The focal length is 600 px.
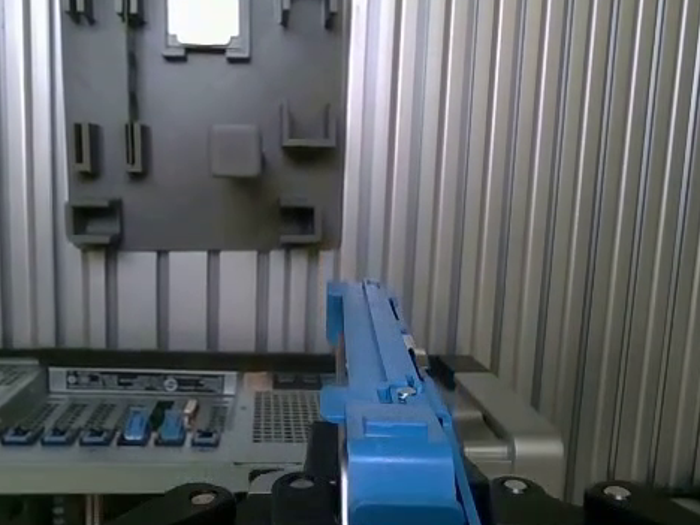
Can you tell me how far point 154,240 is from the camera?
0.452 meters

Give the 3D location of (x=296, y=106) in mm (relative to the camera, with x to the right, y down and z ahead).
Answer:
(-41, -118, 451)

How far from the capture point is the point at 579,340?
1.719 ft

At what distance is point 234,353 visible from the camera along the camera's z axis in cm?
45.9

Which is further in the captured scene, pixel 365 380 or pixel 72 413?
pixel 72 413

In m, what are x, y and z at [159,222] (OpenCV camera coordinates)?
(-0.146, -0.031, 0.450)

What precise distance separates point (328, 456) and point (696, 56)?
1.746 ft

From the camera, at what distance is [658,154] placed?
0.515 meters

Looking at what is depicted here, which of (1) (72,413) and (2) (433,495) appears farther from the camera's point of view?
(1) (72,413)

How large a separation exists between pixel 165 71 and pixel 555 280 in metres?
0.358

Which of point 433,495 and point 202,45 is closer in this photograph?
point 433,495

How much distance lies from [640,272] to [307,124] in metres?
0.318

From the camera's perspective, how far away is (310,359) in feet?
1.536

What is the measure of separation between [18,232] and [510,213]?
0.390m

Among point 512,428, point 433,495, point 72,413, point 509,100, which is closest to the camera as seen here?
point 433,495

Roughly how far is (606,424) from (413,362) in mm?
449

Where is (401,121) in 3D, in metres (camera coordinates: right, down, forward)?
(0.041, -0.112, 0.473)

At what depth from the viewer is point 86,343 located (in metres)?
0.456

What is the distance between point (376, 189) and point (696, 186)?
0.287m

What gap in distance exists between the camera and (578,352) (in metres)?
0.525

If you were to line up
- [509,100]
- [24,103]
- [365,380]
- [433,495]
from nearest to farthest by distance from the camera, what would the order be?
1. [433,495]
2. [365,380]
3. [24,103]
4. [509,100]

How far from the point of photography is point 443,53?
473mm

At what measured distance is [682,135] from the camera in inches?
20.37
